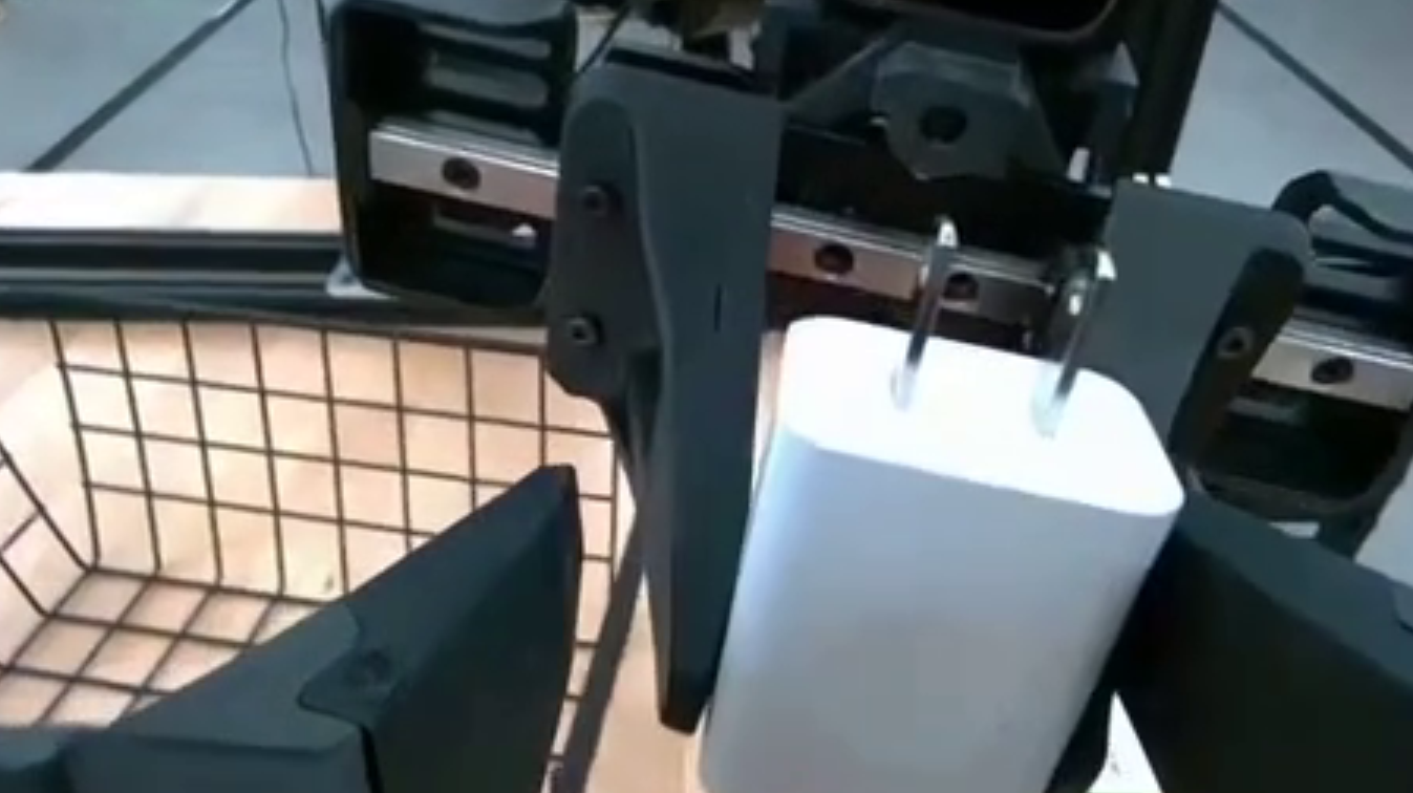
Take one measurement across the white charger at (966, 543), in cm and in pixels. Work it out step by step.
Real span ≈ 3.3 cm
Edges: (754, 497), (1141, 582)
Span in the image = √((1141 - 754)² + (582 - 497)²) = 396 px
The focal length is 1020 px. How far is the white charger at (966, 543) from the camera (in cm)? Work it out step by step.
Distance from the camera = focal length × real span / span in the image = 1020 × 3.3 / 396 = 8.5 cm
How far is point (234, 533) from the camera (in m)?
0.460
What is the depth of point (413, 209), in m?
0.180
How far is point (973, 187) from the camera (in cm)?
16.5
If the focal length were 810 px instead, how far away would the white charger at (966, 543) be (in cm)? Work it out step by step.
Distance from the camera = focal length × real span / span in the image = 810 × 3.3 / 396 = 6.8 cm
